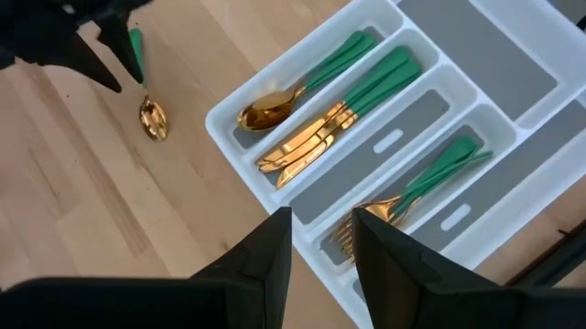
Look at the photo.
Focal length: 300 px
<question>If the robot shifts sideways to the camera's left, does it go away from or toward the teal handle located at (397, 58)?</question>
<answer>away from</answer>
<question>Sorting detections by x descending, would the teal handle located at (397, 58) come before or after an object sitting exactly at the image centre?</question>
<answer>before</answer>
